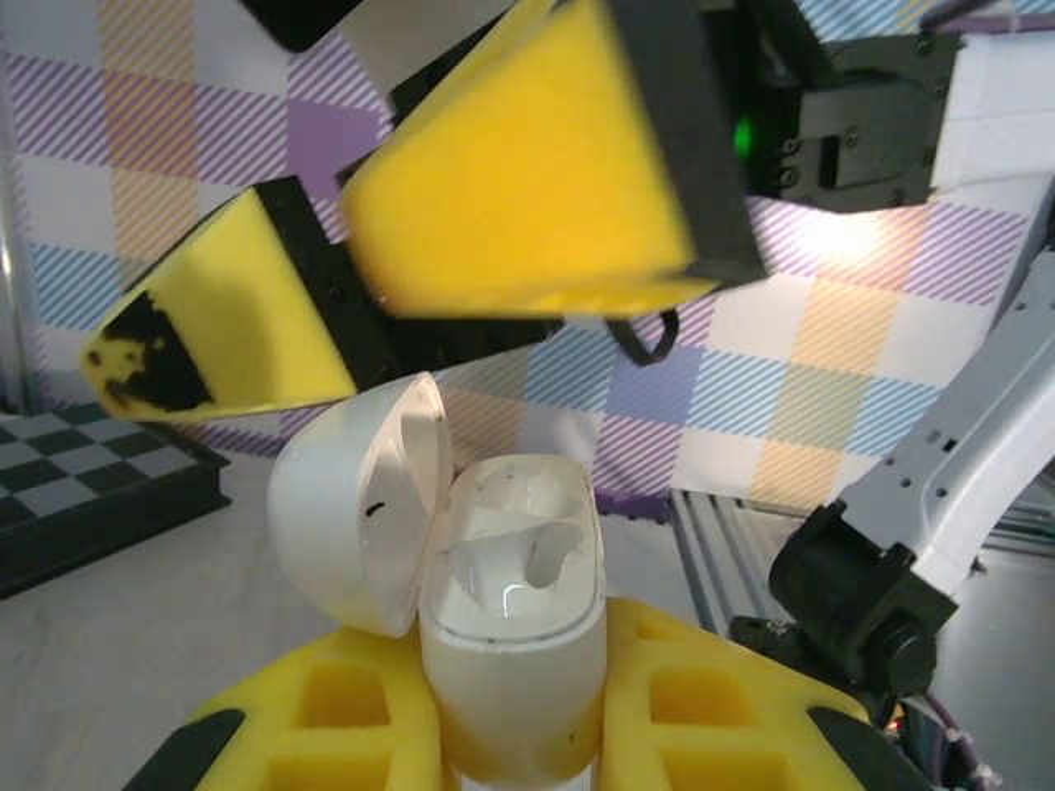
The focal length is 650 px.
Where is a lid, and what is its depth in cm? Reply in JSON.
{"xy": [355, 496], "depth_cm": 6.2}
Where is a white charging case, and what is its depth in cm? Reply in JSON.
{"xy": [513, 651], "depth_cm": 6.0}
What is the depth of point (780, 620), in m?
0.53
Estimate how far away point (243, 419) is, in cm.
72.0
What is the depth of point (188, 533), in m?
0.52
